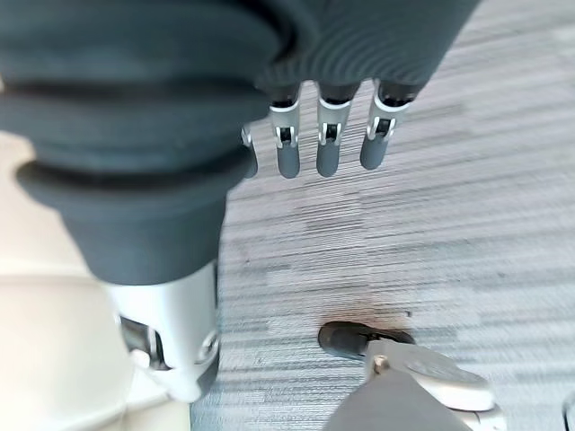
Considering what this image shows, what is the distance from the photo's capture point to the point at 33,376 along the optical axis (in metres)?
0.308

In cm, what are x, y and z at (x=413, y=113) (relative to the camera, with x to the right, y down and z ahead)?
(30.6, -25.5, 62.2)

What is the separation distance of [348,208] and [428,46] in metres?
0.568

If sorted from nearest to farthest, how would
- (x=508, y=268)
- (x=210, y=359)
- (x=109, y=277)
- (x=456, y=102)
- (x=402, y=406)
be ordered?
(x=109, y=277) → (x=210, y=359) → (x=402, y=406) → (x=508, y=268) → (x=456, y=102)

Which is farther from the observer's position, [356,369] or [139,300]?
[356,369]

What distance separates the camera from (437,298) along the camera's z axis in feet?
1.761

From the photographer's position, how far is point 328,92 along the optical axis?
0.113 m

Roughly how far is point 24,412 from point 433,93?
85.2 cm

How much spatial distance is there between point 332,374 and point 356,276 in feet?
0.651

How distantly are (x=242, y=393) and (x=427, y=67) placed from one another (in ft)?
2.156

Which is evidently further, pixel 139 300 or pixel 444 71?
pixel 444 71

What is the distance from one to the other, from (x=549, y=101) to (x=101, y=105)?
31.76 inches

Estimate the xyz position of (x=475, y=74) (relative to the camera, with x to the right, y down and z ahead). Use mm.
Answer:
(432, -334, 605)

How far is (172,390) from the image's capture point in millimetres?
108

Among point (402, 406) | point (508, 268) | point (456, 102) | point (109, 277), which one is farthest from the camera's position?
point (456, 102)

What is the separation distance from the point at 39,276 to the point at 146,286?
37.3 cm

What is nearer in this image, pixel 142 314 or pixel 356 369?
pixel 142 314

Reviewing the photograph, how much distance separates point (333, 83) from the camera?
71mm

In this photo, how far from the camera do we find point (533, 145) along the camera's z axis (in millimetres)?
548

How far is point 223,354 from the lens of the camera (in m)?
0.620

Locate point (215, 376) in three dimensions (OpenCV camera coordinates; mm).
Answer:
(-22, 56, 108)

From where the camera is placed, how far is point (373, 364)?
13.13 inches

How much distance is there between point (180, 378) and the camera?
0.297 feet
